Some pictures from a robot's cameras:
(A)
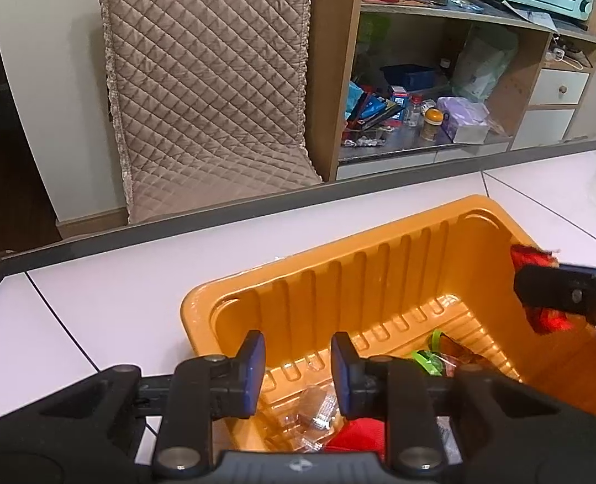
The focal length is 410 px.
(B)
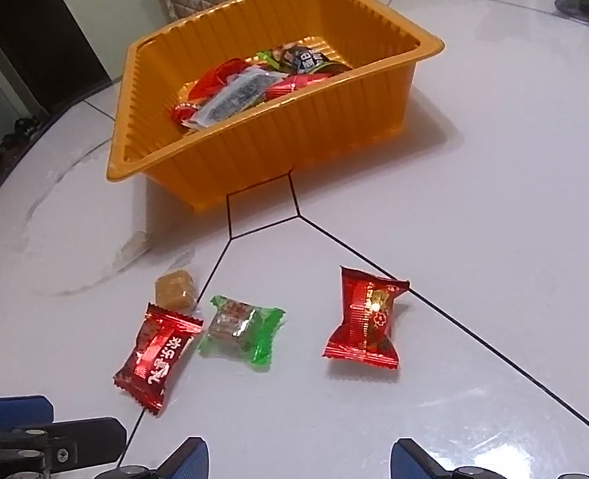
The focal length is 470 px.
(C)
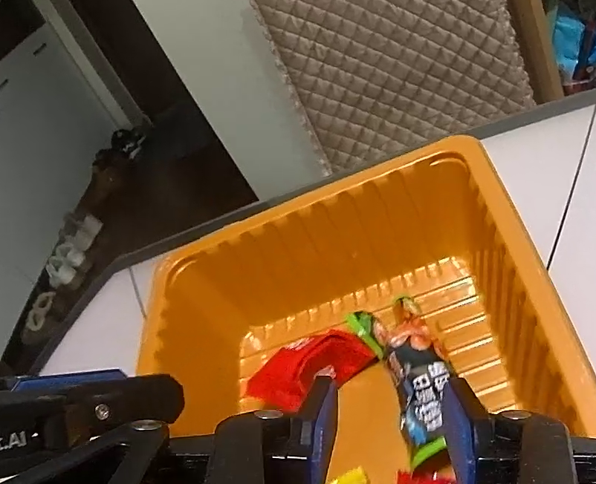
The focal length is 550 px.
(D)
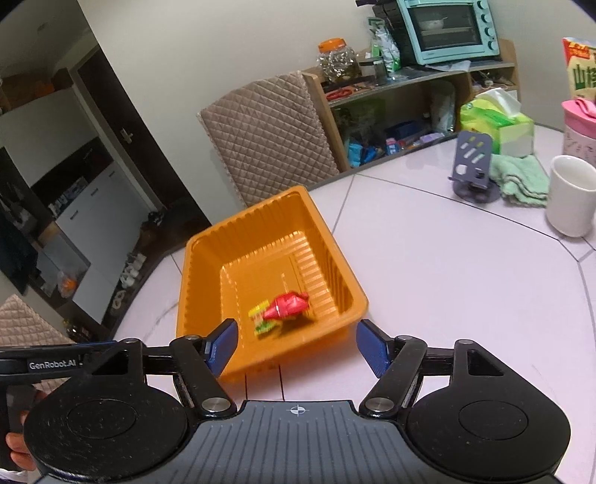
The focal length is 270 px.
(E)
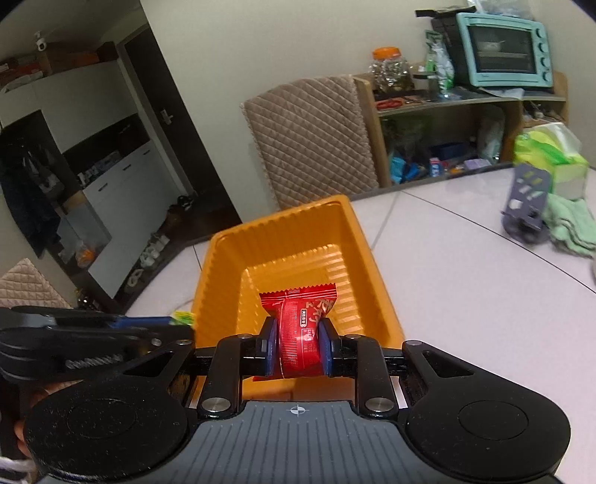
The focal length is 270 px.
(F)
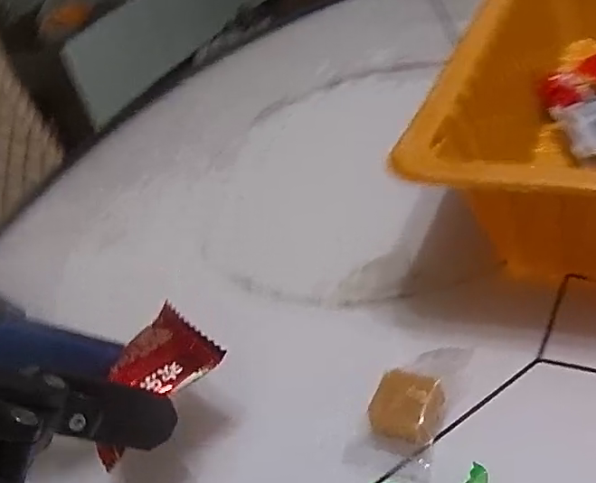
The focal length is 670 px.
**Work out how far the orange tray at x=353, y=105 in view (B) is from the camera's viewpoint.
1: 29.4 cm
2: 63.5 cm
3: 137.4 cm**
1

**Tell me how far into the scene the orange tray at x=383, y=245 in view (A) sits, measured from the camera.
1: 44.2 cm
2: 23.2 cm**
2

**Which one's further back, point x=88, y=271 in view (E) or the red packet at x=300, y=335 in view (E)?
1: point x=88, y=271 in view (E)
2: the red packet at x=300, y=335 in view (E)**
1

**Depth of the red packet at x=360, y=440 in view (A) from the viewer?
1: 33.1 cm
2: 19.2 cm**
2

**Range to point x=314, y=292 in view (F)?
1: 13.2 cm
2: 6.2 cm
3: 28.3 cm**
3

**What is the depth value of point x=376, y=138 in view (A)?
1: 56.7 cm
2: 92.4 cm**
2

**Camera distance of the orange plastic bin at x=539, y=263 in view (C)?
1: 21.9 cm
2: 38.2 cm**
1

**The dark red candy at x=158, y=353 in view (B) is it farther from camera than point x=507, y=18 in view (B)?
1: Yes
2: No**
2

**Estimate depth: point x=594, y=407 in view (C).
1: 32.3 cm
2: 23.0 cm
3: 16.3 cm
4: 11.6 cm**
3

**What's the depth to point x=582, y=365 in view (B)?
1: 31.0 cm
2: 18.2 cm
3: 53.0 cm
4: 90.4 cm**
2

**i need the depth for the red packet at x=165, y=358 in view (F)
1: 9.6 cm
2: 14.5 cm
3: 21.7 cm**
3

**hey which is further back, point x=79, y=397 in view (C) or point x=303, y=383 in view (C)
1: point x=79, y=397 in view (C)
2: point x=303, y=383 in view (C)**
2

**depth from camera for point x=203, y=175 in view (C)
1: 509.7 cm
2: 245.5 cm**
2

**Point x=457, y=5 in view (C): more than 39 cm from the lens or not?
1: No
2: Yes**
2

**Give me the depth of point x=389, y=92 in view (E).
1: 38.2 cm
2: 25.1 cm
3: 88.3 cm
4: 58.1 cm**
3

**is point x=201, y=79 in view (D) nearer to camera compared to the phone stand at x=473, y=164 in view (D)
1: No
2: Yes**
1

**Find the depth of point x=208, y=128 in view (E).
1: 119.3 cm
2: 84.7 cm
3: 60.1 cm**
1

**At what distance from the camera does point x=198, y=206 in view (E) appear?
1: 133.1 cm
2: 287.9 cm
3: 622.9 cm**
2

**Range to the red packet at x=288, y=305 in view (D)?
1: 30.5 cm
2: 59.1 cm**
1

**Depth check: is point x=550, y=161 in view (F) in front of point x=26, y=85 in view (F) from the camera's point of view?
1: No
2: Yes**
2

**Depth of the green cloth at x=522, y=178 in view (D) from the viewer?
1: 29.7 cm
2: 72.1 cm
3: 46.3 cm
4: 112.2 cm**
1

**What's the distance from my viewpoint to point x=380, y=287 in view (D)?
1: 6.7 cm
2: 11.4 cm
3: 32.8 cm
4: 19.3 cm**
3

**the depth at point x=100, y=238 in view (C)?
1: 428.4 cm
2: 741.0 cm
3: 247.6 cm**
3

